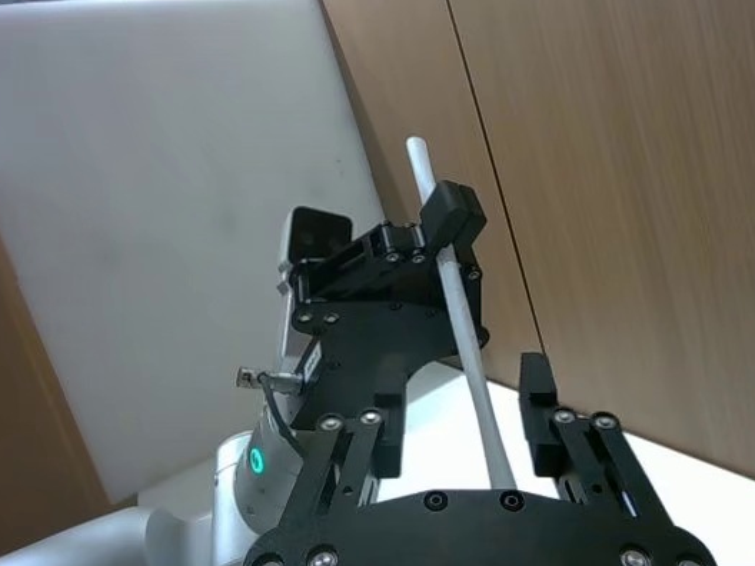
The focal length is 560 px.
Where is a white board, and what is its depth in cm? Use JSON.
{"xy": [149, 130], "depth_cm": 83.2}
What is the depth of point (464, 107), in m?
0.690
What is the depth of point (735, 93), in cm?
39.1
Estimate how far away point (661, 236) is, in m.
0.490
